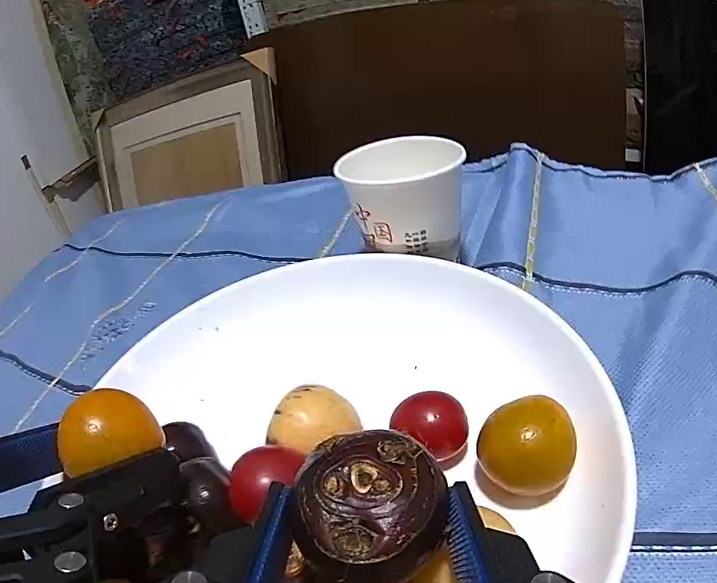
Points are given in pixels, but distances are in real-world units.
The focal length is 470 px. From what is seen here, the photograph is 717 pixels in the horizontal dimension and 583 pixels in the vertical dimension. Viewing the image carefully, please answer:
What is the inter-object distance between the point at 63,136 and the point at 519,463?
1.575 meters

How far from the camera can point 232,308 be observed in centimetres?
26.9

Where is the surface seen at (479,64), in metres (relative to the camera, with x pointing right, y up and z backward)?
(0.263, 0.520, -0.956)

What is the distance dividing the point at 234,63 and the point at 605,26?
2.858 ft

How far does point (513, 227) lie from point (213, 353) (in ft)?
0.697

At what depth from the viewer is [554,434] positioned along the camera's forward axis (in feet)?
0.476

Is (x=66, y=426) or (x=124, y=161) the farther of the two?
(x=124, y=161)

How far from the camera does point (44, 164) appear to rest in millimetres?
1185

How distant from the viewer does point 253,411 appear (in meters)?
0.228

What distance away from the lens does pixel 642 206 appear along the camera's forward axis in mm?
318

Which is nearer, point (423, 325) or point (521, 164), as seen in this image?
point (423, 325)

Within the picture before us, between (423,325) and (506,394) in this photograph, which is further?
(423,325)

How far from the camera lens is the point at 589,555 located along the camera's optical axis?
0.119 m

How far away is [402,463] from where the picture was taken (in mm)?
106

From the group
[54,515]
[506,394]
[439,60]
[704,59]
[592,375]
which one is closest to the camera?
[54,515]

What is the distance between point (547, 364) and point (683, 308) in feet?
0.353

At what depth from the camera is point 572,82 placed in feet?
2.967

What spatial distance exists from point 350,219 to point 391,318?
5.94 inches

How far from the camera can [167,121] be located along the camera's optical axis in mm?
1200

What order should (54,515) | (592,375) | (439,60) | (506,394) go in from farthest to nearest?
(439,60), (506,394), (592,375), (54,515)

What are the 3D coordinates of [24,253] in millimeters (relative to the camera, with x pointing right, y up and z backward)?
(-981, 159, -1148)

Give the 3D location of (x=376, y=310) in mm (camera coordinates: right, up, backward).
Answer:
(10, -10, -255)

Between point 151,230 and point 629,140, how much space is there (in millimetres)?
996
